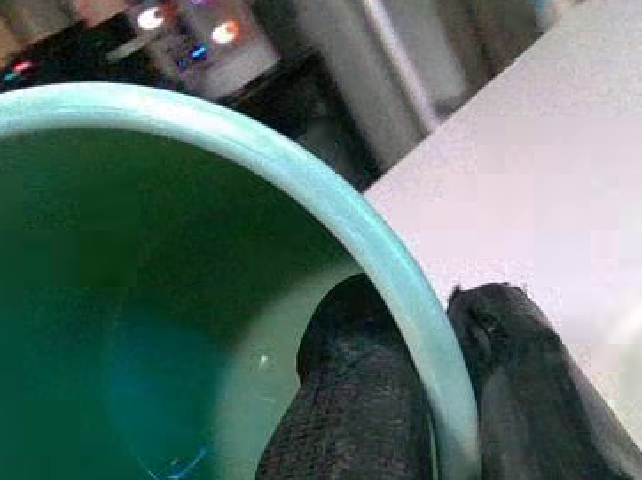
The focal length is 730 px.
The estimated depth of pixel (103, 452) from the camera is 130 mm.
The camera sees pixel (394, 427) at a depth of 62 mm.
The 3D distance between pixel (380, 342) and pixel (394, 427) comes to 11 mm.
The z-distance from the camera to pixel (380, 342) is 71 mm.
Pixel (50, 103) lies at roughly 71 mm from the camera.
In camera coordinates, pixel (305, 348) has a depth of 76 mm.
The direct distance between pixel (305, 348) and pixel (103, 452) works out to 70 mm.
